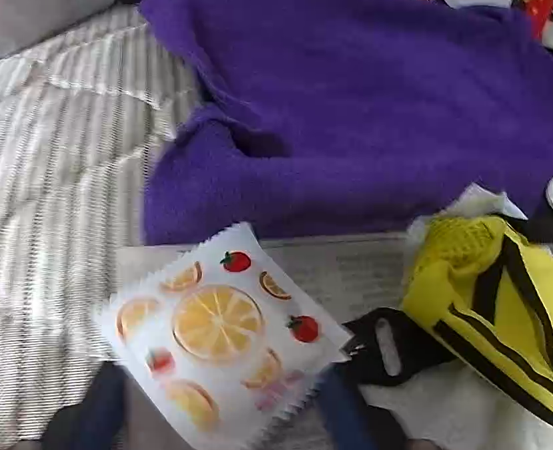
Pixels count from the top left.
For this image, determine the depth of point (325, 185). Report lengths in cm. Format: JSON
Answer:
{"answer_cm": 13.5}
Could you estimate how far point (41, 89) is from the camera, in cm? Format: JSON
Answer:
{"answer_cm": 20.8}
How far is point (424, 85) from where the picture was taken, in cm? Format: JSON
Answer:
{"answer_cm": 25.2}
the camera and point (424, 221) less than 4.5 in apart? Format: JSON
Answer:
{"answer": false}
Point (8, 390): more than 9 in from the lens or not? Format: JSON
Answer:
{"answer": false}
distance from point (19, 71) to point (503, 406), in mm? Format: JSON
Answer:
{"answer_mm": 320}
